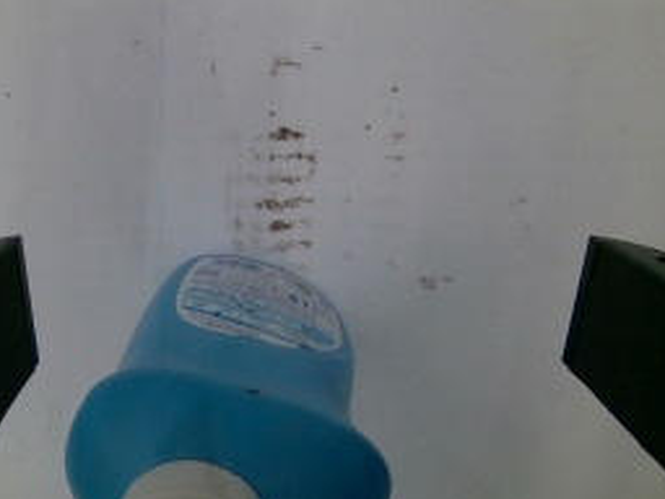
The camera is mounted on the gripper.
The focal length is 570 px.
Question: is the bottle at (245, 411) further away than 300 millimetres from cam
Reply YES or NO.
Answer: NO.

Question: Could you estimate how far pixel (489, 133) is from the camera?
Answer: Roughly 280 millimetres.

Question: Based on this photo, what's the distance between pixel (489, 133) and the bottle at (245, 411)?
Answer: Roughly 201 millimetres.

